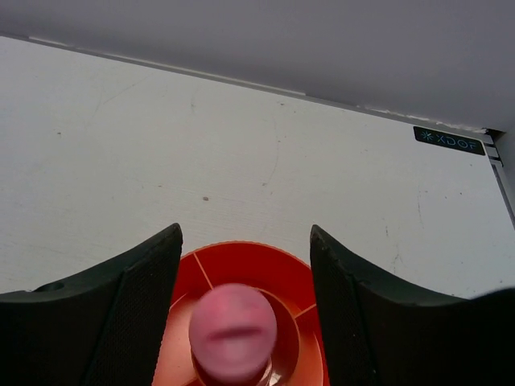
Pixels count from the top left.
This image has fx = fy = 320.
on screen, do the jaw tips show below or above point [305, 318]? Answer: above
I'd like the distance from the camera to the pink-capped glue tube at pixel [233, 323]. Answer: 14.0cm
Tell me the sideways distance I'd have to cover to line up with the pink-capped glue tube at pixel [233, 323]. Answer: left 0.4cm
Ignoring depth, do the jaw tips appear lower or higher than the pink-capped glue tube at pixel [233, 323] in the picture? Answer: higher
